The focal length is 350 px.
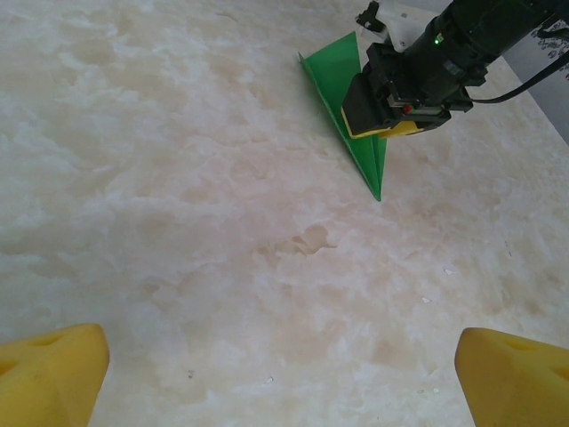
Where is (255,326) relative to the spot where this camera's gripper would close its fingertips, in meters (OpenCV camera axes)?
(-0.019, 0.050, 0.177)

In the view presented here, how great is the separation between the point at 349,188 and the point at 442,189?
0.455ft

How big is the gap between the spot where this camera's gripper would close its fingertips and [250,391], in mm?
179

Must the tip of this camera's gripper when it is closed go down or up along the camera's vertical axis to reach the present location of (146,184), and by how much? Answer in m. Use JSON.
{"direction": "up", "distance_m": 0.061}

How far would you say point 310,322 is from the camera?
28.8cm

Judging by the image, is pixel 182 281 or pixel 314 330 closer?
pixel 182 281

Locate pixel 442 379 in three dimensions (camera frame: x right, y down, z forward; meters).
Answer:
(0.145, 0.145, 0.308)

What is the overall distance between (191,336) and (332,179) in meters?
0.212

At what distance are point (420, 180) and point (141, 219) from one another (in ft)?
1.053

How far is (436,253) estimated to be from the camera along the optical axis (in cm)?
37.7

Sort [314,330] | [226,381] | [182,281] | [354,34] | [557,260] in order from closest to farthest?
1. [226,381]
2. [182,281]
3. [314,330]
4. [354,34]
5. [557,260]

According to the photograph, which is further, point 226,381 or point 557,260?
point 557,260

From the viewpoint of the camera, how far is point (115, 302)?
0.242 meters

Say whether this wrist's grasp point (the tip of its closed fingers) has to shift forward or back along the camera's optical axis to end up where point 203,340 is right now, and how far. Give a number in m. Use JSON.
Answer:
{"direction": "forward", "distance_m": 0.158}

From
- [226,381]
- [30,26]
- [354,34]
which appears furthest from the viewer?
[354,34]

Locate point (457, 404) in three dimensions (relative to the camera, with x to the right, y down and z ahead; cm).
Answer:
(15.6, 16.3, 30.1)

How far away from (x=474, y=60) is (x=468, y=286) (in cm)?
22.9

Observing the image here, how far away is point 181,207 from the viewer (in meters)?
0.294

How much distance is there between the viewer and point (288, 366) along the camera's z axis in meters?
0.265

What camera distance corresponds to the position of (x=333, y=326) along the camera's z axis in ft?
0.964

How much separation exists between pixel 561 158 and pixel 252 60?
1.807ft

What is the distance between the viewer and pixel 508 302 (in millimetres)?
382

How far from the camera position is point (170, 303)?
0.836 feet

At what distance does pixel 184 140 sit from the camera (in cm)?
32.6

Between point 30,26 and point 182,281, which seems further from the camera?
point 30,26

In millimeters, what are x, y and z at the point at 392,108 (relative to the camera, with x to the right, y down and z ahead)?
(102, -98, 314)

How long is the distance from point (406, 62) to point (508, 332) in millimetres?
292
